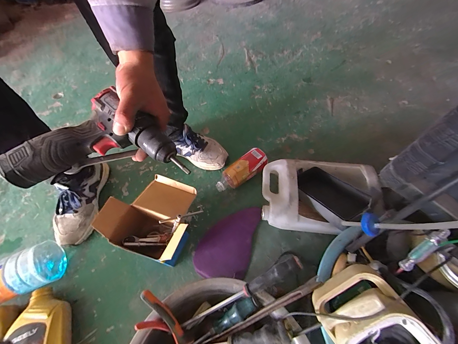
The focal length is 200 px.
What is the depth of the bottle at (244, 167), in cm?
62.4
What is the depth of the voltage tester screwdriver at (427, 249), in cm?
28.7
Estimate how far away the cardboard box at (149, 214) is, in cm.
52.0
